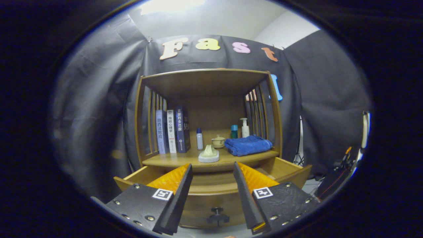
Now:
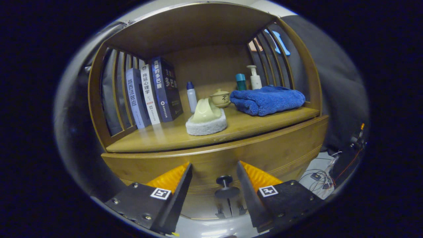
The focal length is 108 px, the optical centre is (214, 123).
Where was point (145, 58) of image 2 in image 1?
[166, 98]
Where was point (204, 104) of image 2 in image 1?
[209, 148]
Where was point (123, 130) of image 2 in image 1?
[151, 152]
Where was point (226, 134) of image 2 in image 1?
[218, 163]
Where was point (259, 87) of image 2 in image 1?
[247, 135]
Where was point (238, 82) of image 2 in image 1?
[232, 131]
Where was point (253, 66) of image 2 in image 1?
[245, 119]
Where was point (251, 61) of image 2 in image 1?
[245, 111]
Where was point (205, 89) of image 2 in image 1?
[209, 133]
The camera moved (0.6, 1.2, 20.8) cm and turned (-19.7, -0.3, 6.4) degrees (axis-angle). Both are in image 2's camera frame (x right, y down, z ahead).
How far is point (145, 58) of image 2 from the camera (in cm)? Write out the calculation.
Match in image 1: (166, 98)
Lens distortion: too large to triangulate
Estimated depth ≈ 35.8 cm
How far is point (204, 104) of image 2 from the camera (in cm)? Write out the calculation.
Match in image 1: (209, 148)
Lens distortion: too large to triangulate
Estimated depth ≈ 19.0 cm
